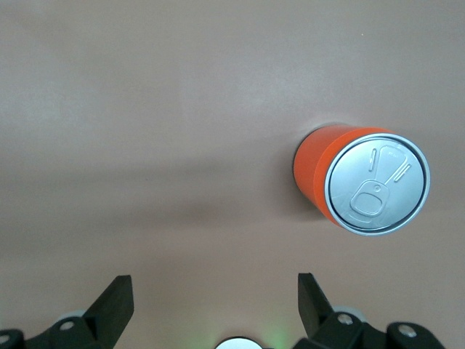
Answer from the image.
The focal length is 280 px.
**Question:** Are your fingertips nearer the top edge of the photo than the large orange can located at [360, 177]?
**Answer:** No.

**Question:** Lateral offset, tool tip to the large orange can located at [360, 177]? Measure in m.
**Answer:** Right: 0.211 metres.

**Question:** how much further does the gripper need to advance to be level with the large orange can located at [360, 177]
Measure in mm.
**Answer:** 280 millimetres.

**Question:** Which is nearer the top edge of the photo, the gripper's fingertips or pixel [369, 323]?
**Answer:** The gripper's fingertips.

